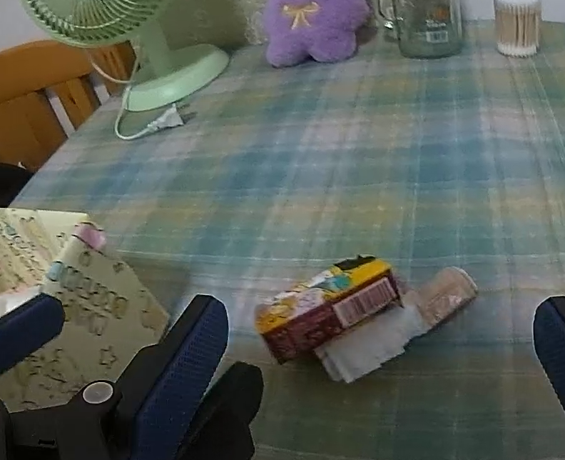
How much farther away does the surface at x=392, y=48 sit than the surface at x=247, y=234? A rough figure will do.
17 cm
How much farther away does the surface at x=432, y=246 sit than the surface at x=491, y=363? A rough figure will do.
7 cm
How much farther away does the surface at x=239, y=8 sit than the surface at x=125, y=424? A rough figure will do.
54 cm
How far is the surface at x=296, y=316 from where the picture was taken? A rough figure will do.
21 cm
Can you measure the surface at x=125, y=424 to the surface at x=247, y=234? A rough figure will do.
26 cm
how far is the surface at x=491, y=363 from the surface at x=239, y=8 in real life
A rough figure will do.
60 cm
